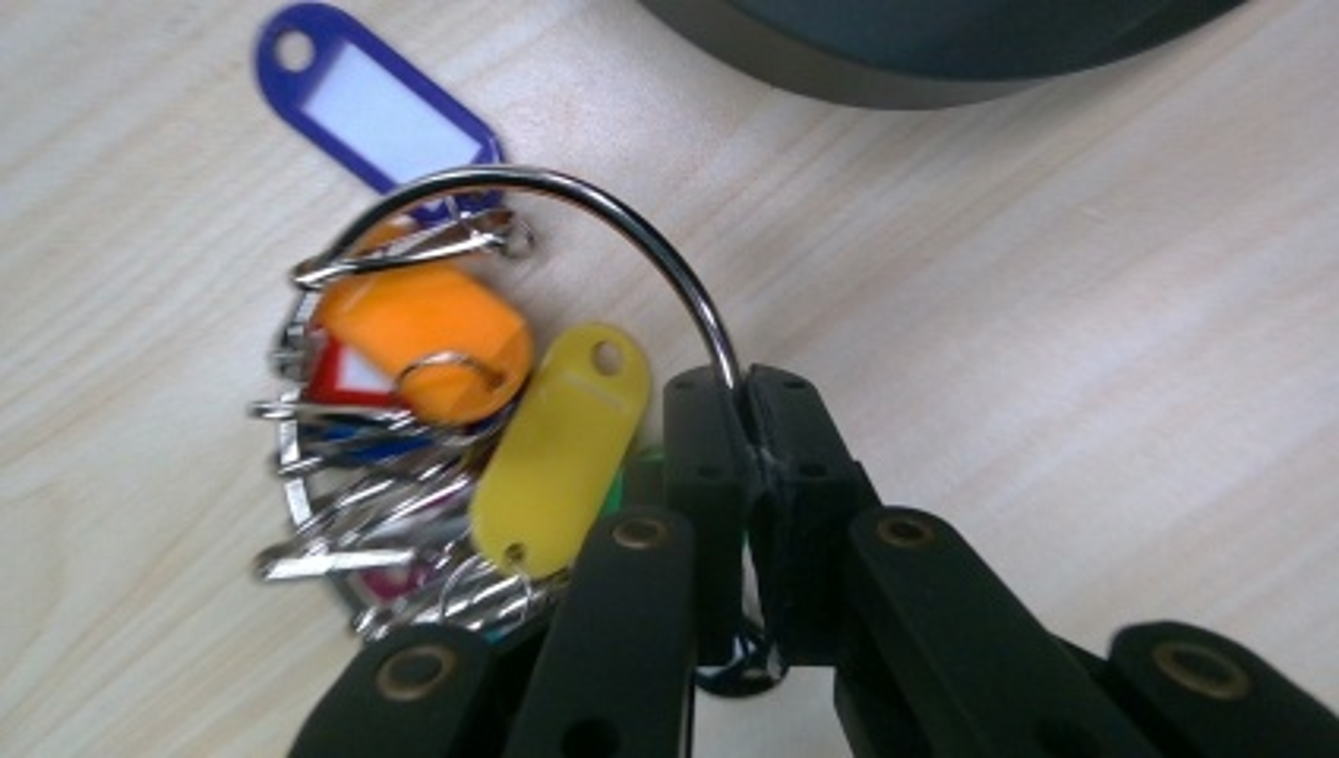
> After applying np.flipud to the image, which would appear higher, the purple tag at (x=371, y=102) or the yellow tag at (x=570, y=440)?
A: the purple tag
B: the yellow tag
B
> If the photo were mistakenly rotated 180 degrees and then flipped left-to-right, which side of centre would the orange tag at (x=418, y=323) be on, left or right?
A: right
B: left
B
